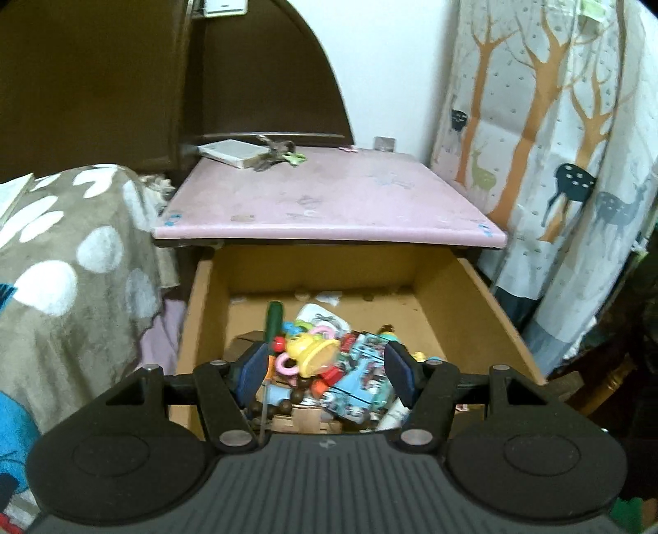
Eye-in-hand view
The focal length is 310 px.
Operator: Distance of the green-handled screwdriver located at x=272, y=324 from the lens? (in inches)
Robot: 15.5in
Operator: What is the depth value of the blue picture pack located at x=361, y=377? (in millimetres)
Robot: 346mm
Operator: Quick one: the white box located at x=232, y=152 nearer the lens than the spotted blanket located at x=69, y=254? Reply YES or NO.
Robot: NO
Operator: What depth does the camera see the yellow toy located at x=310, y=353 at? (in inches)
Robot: 13.4in
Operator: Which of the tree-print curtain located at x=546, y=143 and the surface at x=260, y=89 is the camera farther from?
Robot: The surface at x=260, y=89
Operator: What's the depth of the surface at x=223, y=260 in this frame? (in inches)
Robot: 17.8in
